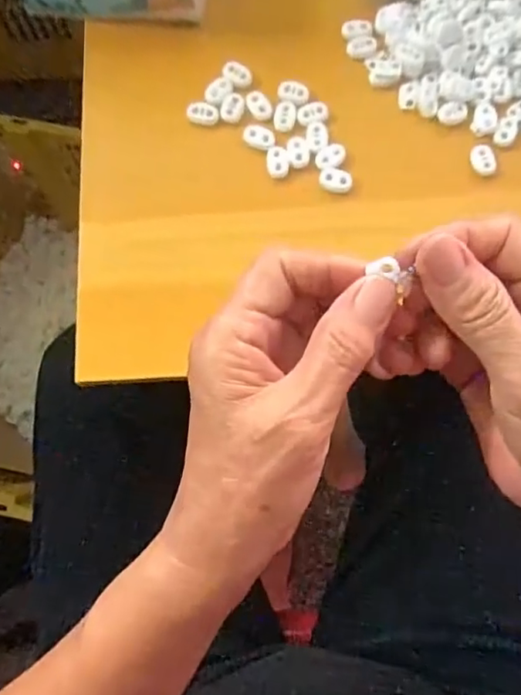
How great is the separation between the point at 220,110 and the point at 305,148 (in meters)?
0.067

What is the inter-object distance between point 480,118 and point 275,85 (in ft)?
0.482

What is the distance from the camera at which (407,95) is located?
0.406m

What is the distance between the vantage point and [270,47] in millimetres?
419

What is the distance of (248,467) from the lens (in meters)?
0.198

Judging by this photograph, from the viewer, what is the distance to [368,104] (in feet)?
1.331

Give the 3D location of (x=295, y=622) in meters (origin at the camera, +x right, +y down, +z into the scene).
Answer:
(0.024, 0.189, 0.387)

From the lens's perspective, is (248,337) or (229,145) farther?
(229,145)

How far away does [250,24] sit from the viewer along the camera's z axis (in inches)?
16.74

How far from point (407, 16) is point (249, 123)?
0.466ft

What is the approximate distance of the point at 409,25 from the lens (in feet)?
1.351

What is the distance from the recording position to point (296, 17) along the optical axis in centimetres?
42.5

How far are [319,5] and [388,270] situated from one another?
312mm

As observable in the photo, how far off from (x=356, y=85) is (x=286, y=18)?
77 mm

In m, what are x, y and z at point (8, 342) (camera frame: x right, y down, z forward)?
(-0.370, -0.008, 0.833)

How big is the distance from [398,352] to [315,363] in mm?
44

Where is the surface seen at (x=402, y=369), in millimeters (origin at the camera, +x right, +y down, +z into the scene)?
(58, 9, 228)

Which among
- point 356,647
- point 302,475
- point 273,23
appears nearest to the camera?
point 302,475

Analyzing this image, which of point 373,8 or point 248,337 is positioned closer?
point 248,337

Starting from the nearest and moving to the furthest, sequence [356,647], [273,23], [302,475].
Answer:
1. [302,475]
2. [356,647]
3. [273,23]

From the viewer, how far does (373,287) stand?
21.1cm

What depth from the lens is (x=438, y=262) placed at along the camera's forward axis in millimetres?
202

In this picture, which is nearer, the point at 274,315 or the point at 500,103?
the point at 274,315
